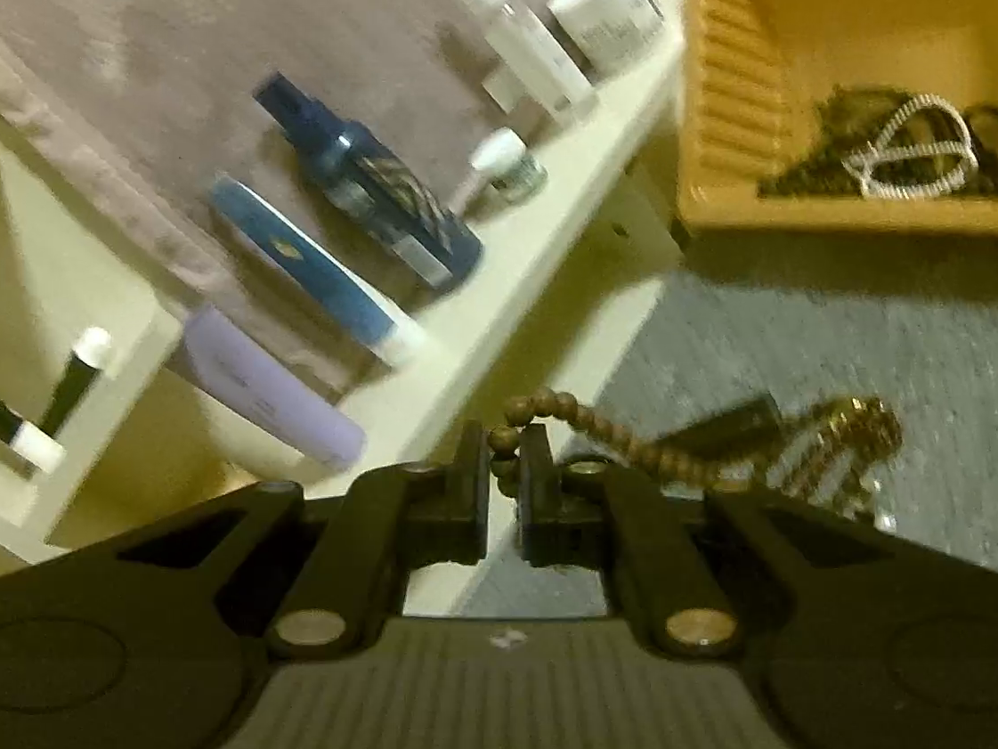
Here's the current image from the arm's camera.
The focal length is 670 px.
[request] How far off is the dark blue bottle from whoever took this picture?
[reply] Relative to the camera, the dark blue bottle sits at a depth of 32.5 cm.
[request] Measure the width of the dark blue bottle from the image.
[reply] Edge to edge, the dark blue bottle spans 3.9 cm.
